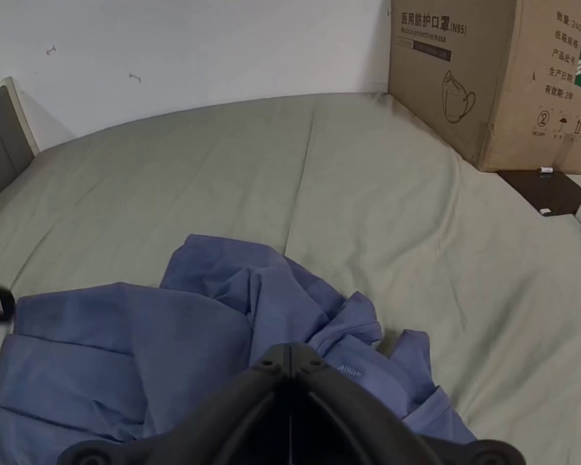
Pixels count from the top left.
From the lens, pixel (x=393, y=325) is about 11.3 inches away.
Pixel (x=317, y=222) is at a depth of 16.5 inches.
Taking depth into account, pixel (x=393, y=325) and pixel (x=291, y=41) are 36.7 inches apart.
The picture puts pixel (x=507, y=403) at a depth of 7.8 inches.
For pixel (x=291, y=41) versus pixel (x=479, y=160), the deeper object is pixel (x=291, y=41).
The Euclidean distance from pixel (x=317, y=222) to pixel (x=507, y=403) measures 13.3 inches.
